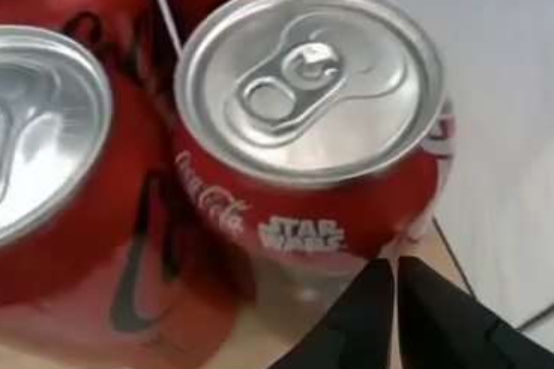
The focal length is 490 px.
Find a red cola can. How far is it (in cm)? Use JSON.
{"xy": [29, 237], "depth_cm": 8.1}
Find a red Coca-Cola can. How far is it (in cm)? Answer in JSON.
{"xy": [316, 134], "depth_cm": 8.8}
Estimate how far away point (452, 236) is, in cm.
26.3
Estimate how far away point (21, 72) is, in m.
0.095
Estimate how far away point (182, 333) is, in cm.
14.7
